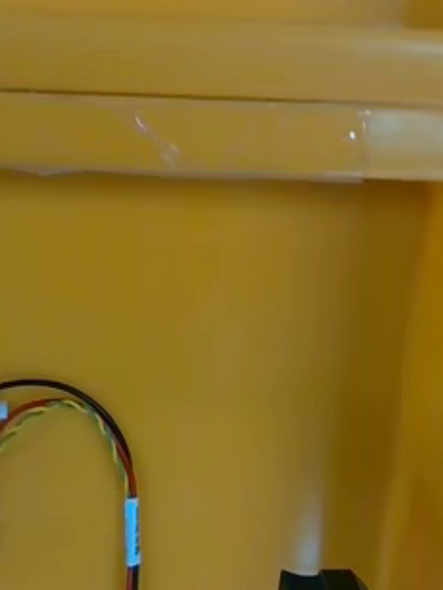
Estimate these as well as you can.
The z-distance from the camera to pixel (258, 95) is 15.4 cm.
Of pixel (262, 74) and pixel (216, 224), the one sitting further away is pixel (216, 224).
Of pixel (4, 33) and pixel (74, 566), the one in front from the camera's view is pixel (4, 33).
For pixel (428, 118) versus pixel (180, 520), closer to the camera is pixel (428, 118).
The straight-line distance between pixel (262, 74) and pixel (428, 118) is 3.6 cm.
